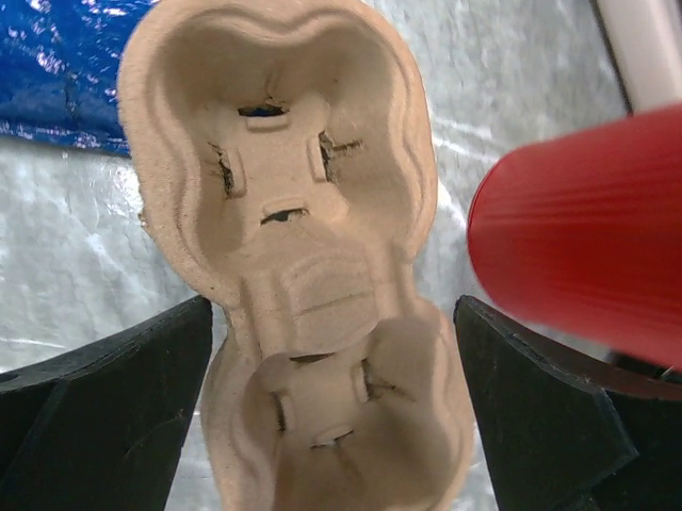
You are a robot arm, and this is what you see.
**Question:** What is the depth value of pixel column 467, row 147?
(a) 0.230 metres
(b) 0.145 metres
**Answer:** (a) 0.230 metres

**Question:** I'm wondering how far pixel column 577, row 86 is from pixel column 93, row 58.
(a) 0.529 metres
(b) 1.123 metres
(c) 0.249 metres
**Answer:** (c) 0.249 metres

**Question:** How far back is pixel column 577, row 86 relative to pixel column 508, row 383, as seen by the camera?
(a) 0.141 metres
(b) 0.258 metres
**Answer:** (a) 0.141 metres

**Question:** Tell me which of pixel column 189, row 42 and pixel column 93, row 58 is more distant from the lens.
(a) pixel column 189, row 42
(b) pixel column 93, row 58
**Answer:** (b) pixel column 93, row 58

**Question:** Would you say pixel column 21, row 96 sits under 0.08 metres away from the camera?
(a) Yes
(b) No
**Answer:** (b) No

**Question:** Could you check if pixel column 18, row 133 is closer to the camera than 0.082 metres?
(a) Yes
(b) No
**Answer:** (b) No

